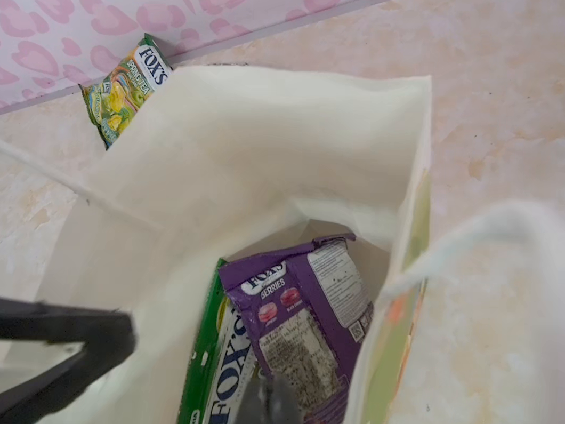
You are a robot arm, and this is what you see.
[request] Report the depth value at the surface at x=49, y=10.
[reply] around 50.7 centimetres
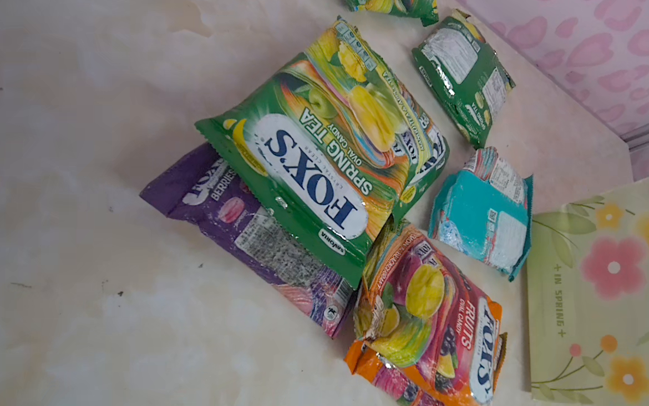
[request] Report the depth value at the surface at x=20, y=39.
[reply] around 26.0 centimetres
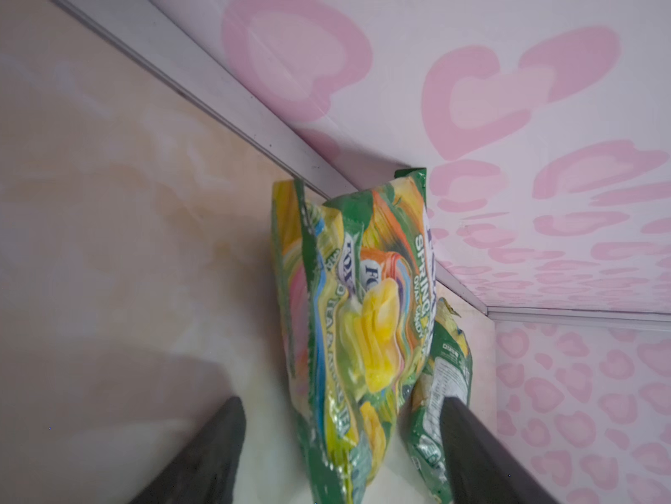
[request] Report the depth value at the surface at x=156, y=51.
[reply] around 8.7 centimetres
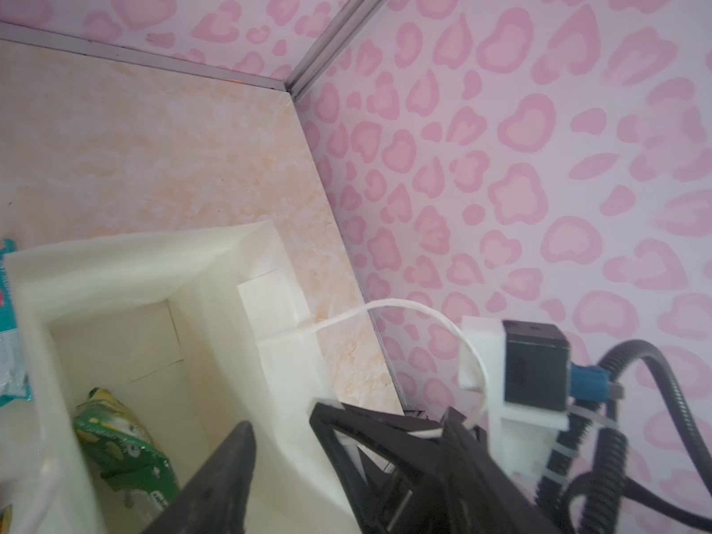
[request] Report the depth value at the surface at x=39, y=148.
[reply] around 30.9 centimetres
